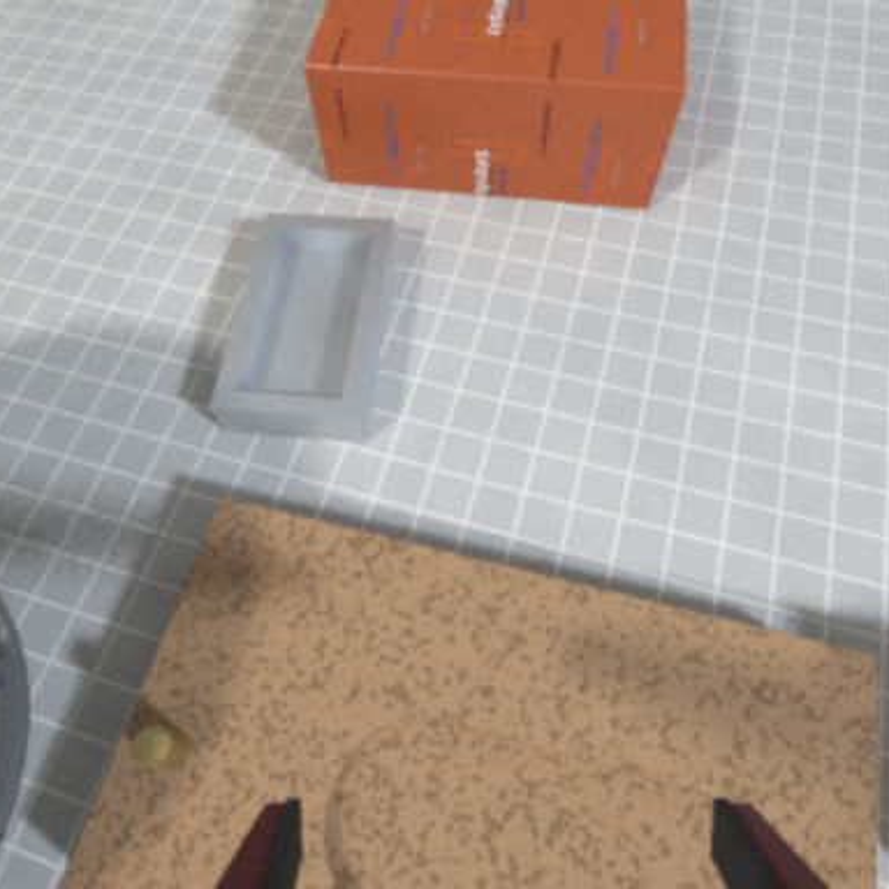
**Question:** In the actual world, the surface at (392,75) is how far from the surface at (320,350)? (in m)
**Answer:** 0.110

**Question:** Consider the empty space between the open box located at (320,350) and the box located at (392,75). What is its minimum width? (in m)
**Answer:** 0.037

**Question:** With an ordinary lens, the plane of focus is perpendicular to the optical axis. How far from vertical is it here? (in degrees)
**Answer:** 64

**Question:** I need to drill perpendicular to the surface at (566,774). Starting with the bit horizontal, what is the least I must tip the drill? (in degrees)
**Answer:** 90

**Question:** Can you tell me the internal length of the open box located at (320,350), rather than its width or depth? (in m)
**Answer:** 0.079

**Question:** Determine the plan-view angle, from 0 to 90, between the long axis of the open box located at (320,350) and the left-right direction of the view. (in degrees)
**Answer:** 84

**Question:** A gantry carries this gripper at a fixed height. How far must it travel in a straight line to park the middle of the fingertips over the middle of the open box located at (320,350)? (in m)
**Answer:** 0.184

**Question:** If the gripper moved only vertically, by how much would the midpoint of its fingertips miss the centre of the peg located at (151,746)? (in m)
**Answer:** 0.090

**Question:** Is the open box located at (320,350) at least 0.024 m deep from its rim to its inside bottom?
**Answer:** No

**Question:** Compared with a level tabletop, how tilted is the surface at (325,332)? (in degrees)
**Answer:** 0

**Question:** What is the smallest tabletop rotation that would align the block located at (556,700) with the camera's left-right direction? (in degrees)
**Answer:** 14

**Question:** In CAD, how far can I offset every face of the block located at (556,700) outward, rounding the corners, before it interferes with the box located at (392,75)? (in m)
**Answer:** 0.170

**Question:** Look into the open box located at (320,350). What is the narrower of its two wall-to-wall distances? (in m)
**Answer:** 0.040

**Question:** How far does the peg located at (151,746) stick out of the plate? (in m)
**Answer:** 0.015

